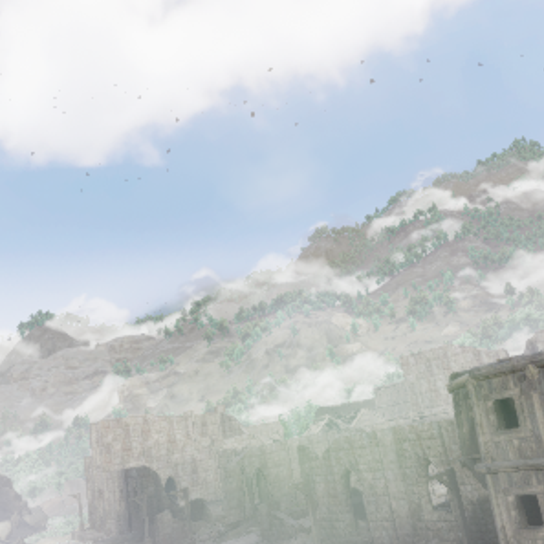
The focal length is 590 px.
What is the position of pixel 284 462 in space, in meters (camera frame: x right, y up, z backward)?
(1.47, -19.71, -61.34)

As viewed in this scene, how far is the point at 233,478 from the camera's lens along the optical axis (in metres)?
58.4

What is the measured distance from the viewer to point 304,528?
40766mm

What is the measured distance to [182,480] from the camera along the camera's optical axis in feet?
249

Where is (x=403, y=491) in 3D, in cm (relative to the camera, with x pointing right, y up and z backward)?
(771, -1278, -3435)

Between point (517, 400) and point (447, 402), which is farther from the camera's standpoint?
point (447, 402)

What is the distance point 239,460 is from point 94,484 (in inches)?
1032

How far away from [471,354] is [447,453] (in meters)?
23.9

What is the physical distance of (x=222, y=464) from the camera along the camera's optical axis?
77.2 m

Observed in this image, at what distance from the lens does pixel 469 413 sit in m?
21.4

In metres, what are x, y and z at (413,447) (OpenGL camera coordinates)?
(8.25, -10.26, -34.27)

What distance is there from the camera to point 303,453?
48958mm

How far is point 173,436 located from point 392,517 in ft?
153

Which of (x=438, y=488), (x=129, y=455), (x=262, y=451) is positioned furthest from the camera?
(x=129, y=455)

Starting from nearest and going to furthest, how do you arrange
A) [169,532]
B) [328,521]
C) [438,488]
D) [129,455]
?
[328,521] < [438,488] < [169,532] < [129,455]

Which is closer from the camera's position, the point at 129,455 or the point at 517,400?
the point at 517,400

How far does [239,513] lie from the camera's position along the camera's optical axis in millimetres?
57627

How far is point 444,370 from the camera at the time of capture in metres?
56.0

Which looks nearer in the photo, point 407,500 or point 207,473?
point 407,500

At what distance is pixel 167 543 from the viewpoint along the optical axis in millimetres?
53702

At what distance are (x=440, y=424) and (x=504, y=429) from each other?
14617mm

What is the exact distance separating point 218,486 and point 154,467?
8.97m

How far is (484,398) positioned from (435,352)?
4008cm
